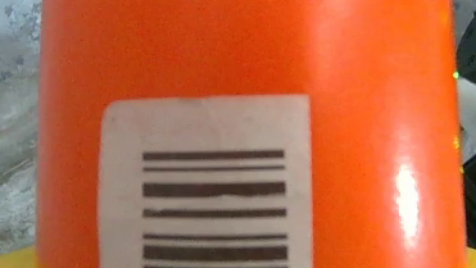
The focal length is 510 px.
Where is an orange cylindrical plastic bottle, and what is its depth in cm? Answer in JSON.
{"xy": [248, 18], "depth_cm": 5.2}
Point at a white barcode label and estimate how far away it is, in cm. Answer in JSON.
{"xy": [207, 236], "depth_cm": 5.0}
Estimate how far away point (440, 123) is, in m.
0.059
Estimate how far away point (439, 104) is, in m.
0.059
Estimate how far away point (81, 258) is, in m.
0.054
